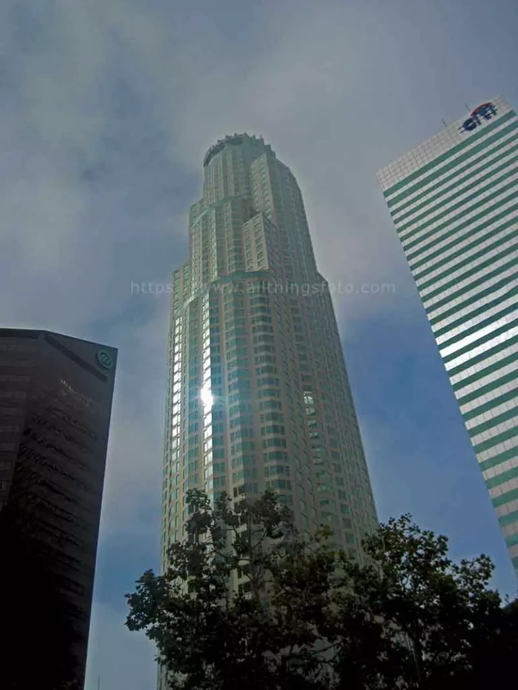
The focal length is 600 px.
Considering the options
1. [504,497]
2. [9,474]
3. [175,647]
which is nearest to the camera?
[175,647]

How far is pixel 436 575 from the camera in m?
30.1

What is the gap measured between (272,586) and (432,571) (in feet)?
27.1

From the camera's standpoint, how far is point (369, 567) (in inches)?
1261

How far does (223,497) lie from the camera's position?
3738 centimetres

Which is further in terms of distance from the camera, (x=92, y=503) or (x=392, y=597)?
(x=92, y=503)

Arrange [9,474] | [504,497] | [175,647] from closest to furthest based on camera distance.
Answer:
[175,647] < [9,474] < [504,497]

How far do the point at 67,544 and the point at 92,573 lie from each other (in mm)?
5356

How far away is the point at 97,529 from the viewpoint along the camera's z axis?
7531cm

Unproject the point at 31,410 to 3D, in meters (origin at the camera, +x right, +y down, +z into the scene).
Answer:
(-27.37, 7.83, 72.19)

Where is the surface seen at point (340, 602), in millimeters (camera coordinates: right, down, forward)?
(4137, 13133, 30562)

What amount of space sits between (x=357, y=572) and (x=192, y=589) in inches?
337

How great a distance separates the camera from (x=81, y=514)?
7375 cm

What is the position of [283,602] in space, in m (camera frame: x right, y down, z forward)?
(1.21, 12.63, 29.47)

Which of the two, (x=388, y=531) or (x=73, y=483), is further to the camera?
(x=73, y=483)

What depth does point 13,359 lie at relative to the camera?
250 ft

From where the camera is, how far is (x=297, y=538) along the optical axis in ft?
237

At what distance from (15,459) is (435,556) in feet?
170

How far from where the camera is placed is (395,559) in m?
31.6

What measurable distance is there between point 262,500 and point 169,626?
27.9 ft

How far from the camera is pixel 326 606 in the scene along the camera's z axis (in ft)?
97.8

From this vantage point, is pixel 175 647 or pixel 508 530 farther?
pixel 508 530

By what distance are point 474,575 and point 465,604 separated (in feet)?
6.36
